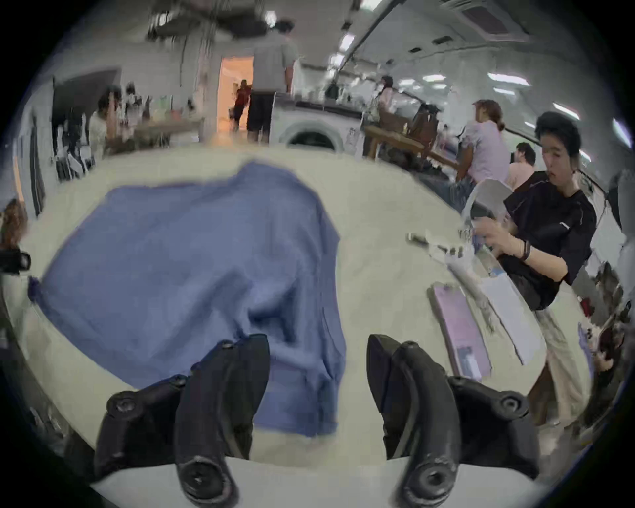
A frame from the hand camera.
The depth of pixel column 353, row 247 is 33 centimeters.
A string stretched from pixel column 352, row 151 to pixel column 347, row 409 would measure 136 centimeters.
Pixel column 347, row 409 sits 15 centimeters from the camera.
Looking through the camera, pixel column 363, row 271 is about 29 centimeters away.
